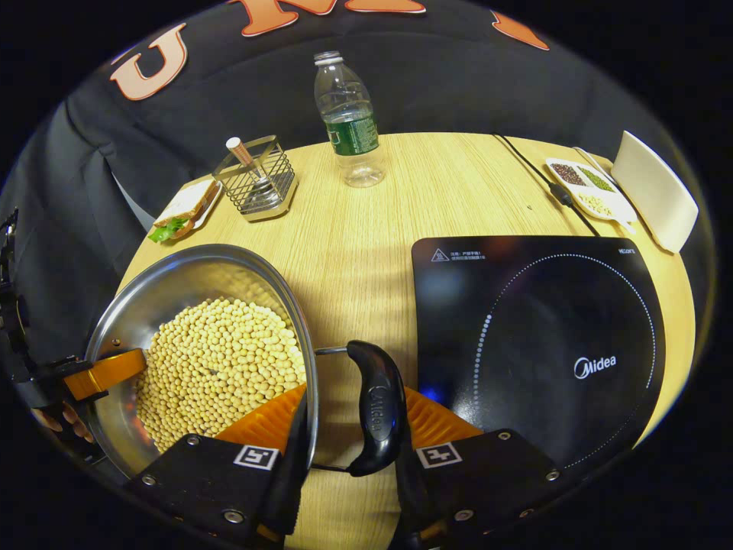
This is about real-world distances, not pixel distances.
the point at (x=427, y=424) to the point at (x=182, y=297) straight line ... 24.1 cm
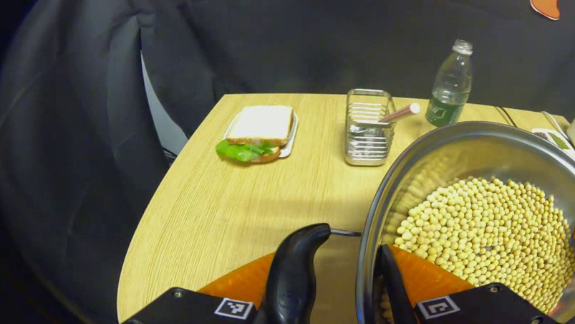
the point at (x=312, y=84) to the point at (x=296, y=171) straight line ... 31.7 cm
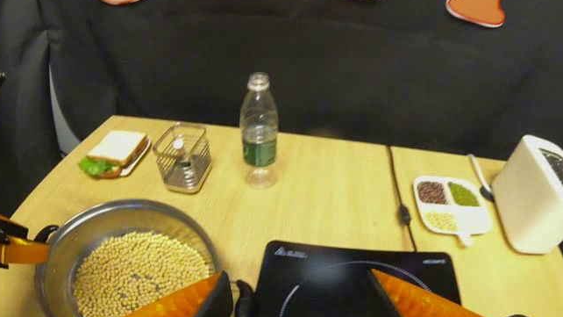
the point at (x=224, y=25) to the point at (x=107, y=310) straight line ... 64.6 cm
